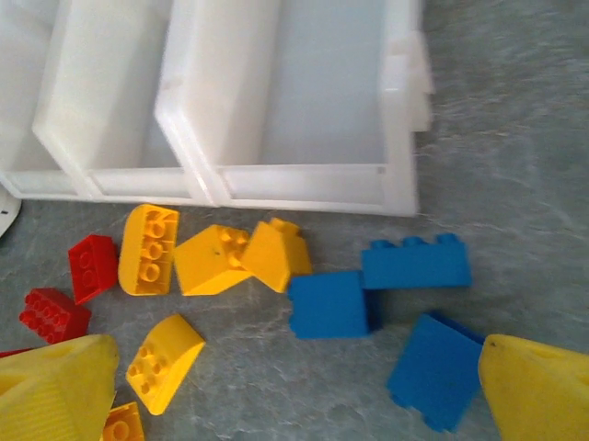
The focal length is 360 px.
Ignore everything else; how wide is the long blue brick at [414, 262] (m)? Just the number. 0.024
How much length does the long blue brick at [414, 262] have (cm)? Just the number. 4.7
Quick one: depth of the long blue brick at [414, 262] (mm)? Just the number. 165
